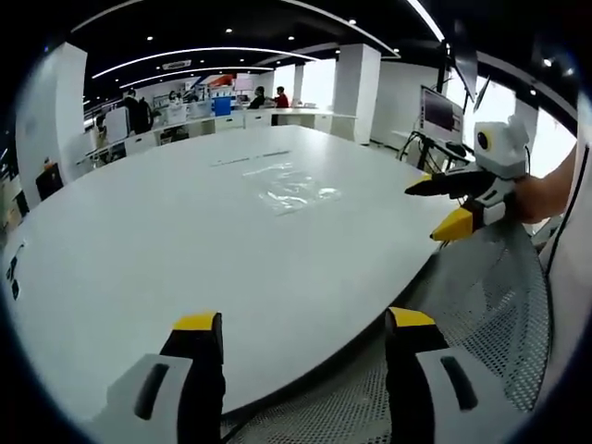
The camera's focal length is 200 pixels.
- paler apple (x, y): not visible
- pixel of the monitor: 439,113
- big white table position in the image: 139,250
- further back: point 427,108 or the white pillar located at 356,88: the white pillar located at 356,88
